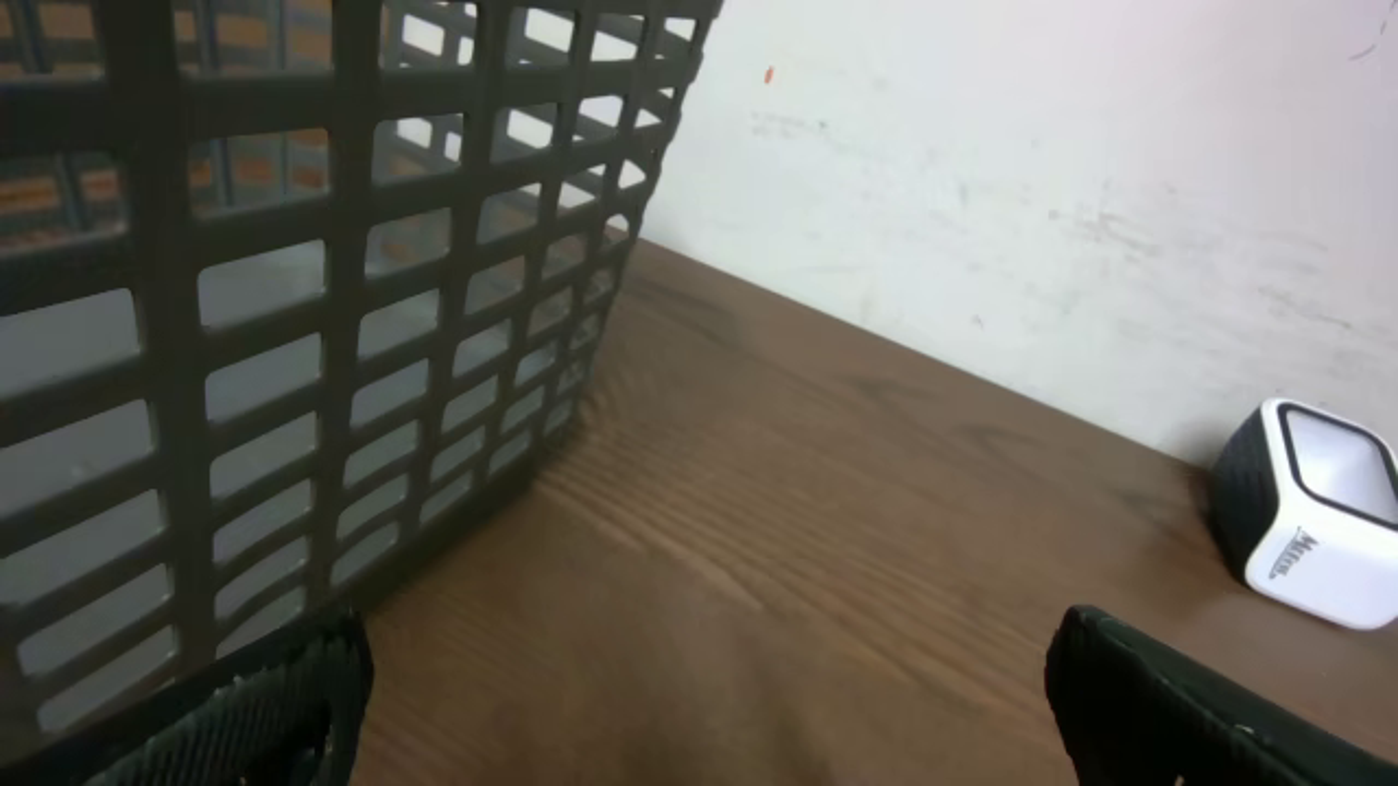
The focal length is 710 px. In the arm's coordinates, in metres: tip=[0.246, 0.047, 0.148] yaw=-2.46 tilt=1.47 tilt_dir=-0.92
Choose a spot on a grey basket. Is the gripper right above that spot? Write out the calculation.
Grey basket: pixel (328, 193)
Where the gripper would land: below the picture
Error right in the picture ~ -0.081 m
Error up in the picture ~ 0.075 m
Picture right, in the arm's axes = (cos(yaw), sin(yaw)) = (cos(-2.46), sin(-2.46)) = (-0.777, -0.630)
Picture up, in the arm's axes = (-sin(yaw), cos(yaw)) = (0.630, -0.777)
Move = error right * picture right + error up * picture up = -0.081 * (-0.777, -0.630) + 0.075 * (0.630, -0.777) = (0.110, -0.007) m
New position = tip + move = (0.246, 0.047) + (0.110, -0.007) = (0.356, 0.040) m
Distance to move = sqrt(0.110**2 + (-0.007)**2) = 0.110 m
Lined up (within 0.02 m)? 0.110 >= 0.02, so no
